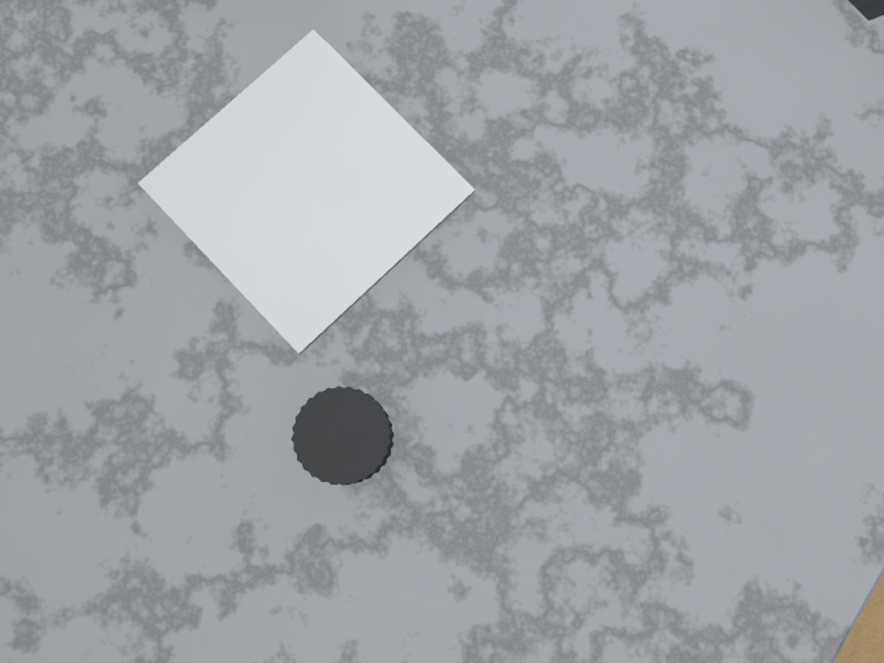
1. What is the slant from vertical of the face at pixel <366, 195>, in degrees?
about 90 deg
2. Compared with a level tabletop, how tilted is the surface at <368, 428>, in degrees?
about 0 deg
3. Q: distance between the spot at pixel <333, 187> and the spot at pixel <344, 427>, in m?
about 0.080 m
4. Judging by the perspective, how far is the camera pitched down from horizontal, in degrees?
about 81 deg
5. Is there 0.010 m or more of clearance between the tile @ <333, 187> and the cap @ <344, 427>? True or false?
true
